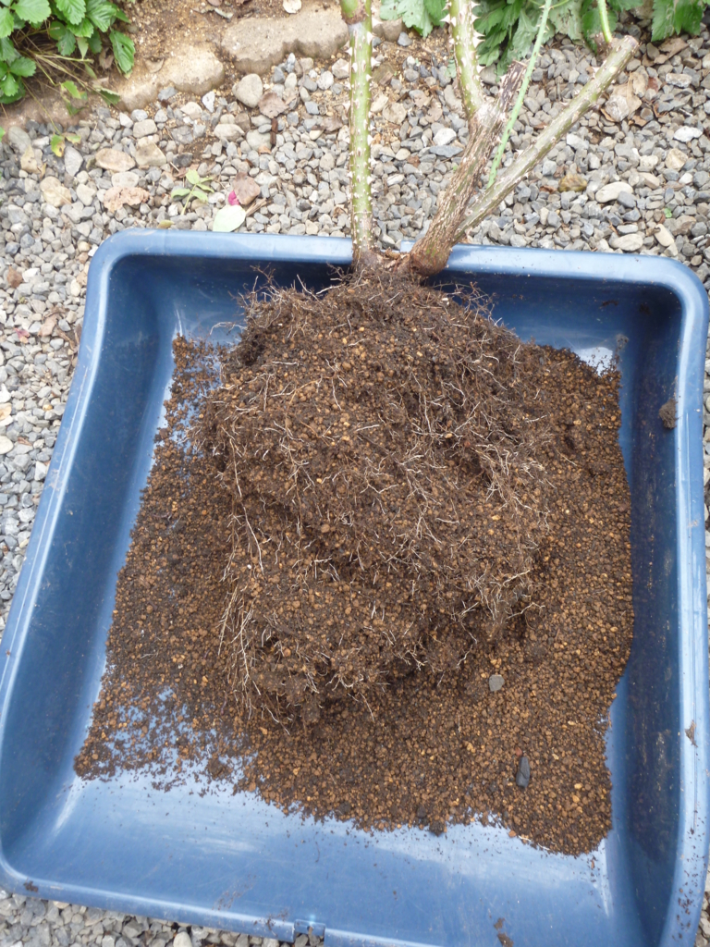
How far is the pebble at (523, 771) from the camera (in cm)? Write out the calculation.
Endpoints: (525, 755), (520, 787)
Actual size ≈ 2.8 cm
Size in pixels = √((525 - 520)² + (787 - 755)²) = 32 px
Focal length ≈ 770 px
Depth = focal length × actual size / size in pixels = 770 × 2.8 / 32 = 67.4 cm
